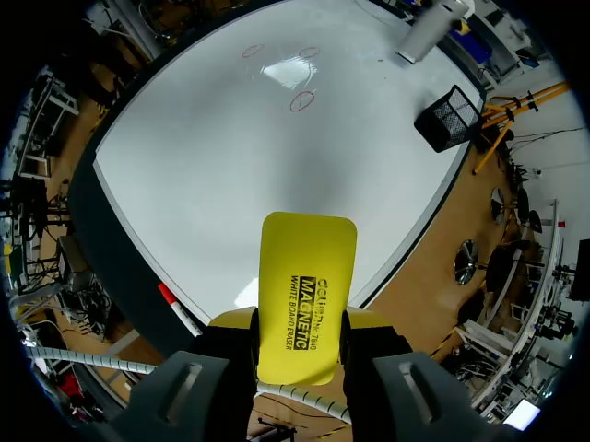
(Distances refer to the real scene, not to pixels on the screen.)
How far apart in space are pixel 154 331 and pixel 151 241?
17.5cm

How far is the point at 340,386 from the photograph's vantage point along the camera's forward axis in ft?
3.553

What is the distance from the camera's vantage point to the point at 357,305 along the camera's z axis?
0.870 feet

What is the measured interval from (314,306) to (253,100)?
0.289m

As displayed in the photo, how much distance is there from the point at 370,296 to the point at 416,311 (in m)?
1.235

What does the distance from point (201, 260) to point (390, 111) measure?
0.379 m

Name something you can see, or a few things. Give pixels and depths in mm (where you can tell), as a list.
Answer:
- circles [301,101]: 252 mm
- basket [452,115]
- eraser [307,295]: 93 mm

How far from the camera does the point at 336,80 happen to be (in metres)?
0.255

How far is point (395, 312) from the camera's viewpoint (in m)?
1.107

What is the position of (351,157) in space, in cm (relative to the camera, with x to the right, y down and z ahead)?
(7.4, -9.6, 25.9)

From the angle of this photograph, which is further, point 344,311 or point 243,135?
point 243,135

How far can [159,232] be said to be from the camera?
241 millimetres

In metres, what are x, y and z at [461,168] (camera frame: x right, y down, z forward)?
(0.327, -0.116, 0.280)

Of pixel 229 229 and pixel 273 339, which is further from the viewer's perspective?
pixel 229 229

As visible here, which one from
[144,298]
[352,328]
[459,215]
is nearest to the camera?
[352,328]

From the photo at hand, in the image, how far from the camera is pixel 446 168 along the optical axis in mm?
273

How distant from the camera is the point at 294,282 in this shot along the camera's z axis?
92 mm

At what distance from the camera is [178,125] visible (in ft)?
0.785
